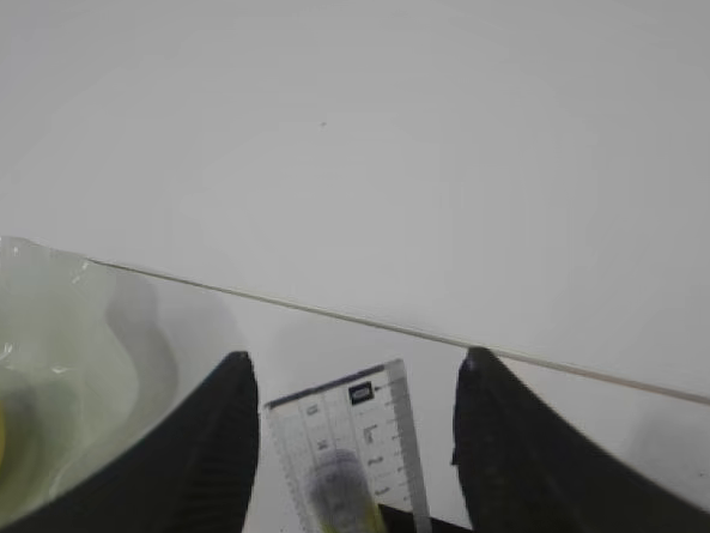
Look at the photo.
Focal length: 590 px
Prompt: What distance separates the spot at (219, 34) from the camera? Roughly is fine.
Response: 58 cm.

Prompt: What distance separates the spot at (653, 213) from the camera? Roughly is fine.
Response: 35 cm.

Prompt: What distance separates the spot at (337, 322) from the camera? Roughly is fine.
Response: 33 cm.

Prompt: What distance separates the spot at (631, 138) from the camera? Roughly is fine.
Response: 39 cm.

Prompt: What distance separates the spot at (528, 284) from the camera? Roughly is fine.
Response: 33 cm.

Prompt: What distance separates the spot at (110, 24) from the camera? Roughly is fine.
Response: 64 cm.

